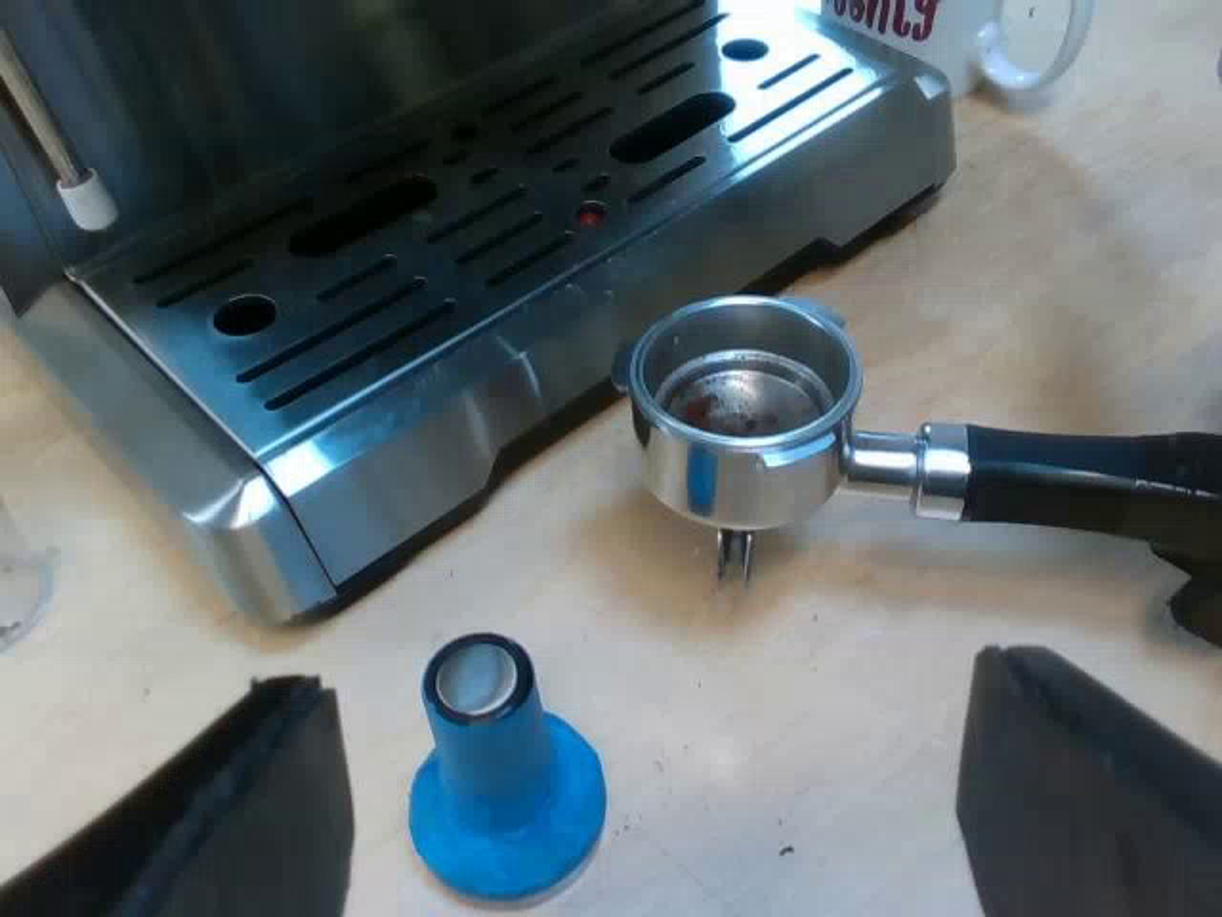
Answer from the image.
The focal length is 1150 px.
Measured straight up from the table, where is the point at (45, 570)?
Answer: 0.0 cm
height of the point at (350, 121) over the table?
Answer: 6.3 cm
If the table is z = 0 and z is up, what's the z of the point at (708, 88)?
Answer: 5.7 cm
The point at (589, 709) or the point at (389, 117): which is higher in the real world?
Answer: the point at (389, 117)
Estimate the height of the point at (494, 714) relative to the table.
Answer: 7.0 cm
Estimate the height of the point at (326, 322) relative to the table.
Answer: 5.7 cm
